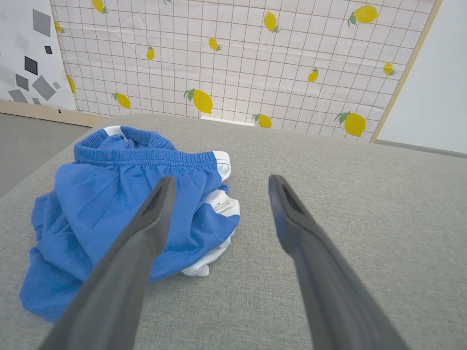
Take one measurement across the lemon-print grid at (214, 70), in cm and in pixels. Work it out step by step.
True size ≈ 123.1 cm
Edges: (66, 70), (403, 70)
Size in pixels = 403 − 66 = 337 px
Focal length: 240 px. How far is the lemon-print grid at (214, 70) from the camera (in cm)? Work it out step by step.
Depth = focal length × true size / size in pixels = 240 × 123.1 / 337 = 87.7 cm
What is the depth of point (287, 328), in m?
0.166
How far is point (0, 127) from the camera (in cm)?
108.3
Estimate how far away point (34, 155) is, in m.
0.927
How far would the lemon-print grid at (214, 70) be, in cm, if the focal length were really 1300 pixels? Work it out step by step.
Depth = focal length × true size / size in pixels = 1300 × 123.1 / 337 = 474.9 cm
